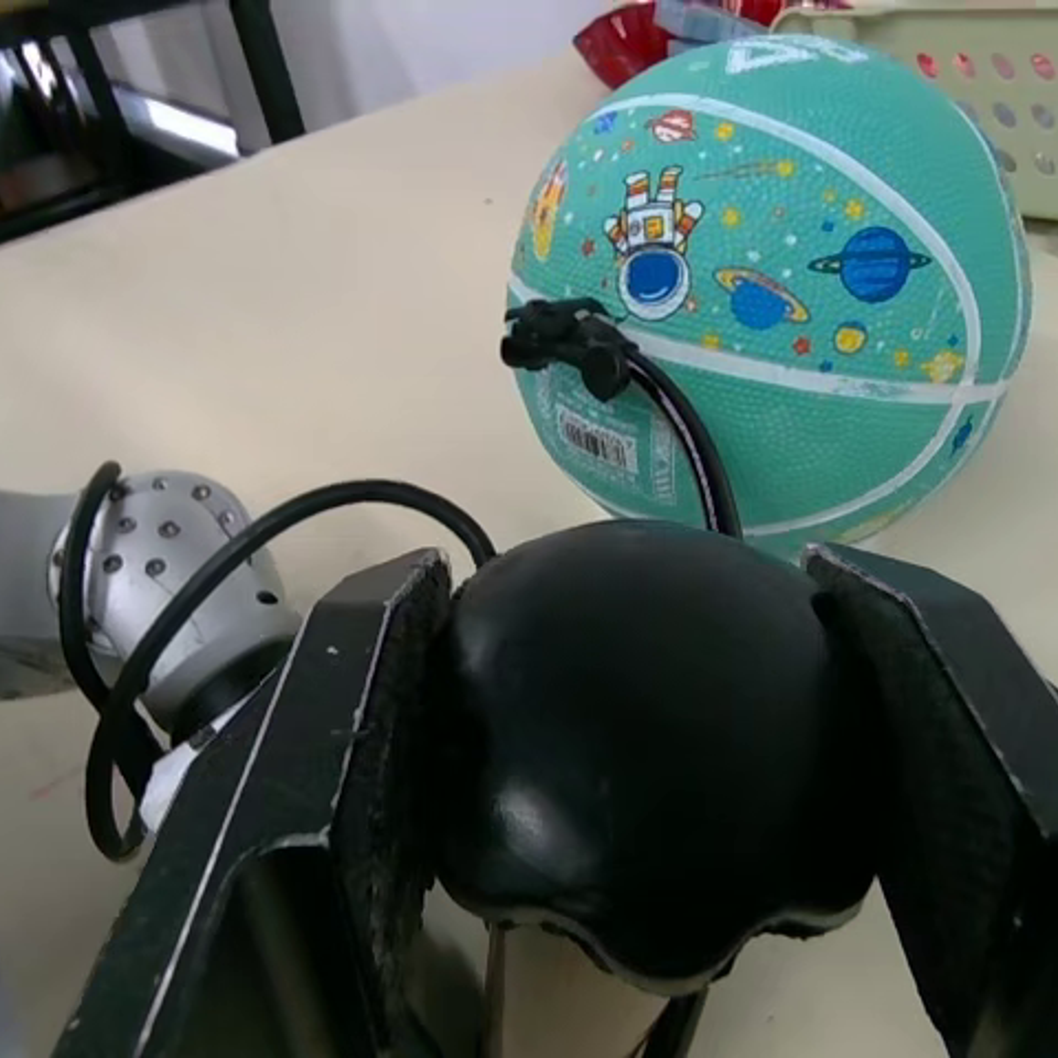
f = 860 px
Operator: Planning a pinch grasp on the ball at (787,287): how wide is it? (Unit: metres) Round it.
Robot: 0.13 m wide.
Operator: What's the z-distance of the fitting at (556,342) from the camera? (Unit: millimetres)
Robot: Somewhere near 209 mm.
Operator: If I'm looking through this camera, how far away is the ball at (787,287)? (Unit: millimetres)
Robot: The camera is 202 mm from the ball at (787,287).
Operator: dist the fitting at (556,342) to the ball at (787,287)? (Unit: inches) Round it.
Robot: Best guess: 2 in.
